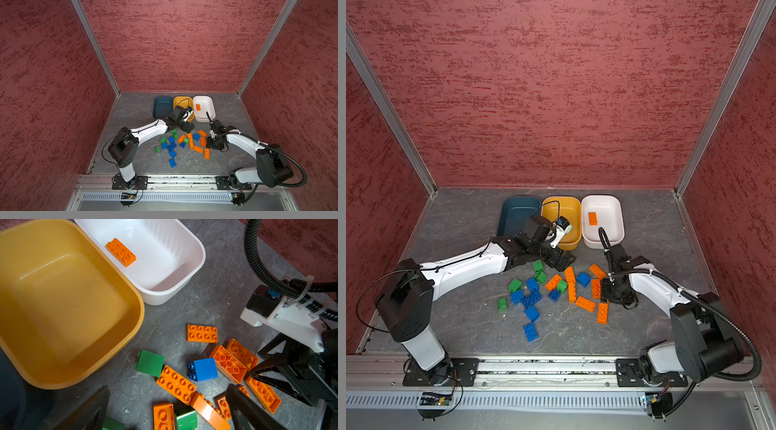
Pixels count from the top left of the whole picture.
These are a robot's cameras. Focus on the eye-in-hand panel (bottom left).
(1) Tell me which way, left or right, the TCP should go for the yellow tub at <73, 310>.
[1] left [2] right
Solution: 1
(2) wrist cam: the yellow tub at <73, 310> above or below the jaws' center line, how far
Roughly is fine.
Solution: Up by 9 millimetres.
